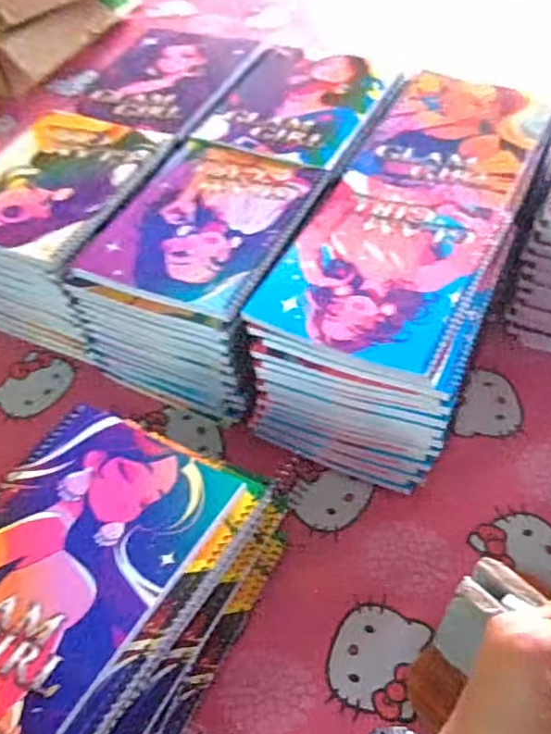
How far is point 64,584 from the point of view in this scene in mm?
358

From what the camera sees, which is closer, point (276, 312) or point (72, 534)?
point (72, 534)

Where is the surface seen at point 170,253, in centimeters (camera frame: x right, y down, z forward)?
(-8.7, -8.9, 53.9)

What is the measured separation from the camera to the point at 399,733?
0.827 feet

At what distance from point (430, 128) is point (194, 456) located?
401mm

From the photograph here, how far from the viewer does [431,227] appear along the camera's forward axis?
0.527m

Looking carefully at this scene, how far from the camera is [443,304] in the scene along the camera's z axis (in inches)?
18.17

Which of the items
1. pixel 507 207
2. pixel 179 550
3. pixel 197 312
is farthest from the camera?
pixel 507 207

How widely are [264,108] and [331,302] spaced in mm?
283

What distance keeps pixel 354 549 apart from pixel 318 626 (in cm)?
7.2

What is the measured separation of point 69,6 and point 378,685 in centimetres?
103.2

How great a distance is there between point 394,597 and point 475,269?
0.859 feet

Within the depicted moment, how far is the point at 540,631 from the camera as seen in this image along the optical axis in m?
0.205

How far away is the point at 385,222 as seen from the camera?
1.759 ft

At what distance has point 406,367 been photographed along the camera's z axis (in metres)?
0.429

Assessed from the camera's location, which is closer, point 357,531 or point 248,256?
point 357,531

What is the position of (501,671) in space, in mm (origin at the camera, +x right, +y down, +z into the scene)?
(86, 116, 205)

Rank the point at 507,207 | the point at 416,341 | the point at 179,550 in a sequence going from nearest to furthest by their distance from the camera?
the point at 179,550, the point at 416,341, the point at 507,207

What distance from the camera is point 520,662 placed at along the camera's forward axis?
20.0 centimetres

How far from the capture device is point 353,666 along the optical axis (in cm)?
39.8

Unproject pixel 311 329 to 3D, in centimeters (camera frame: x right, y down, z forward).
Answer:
(2.7, -2.3, 45.4)

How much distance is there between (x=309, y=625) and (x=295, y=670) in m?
0.035

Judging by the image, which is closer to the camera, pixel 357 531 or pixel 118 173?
pixel 357 531
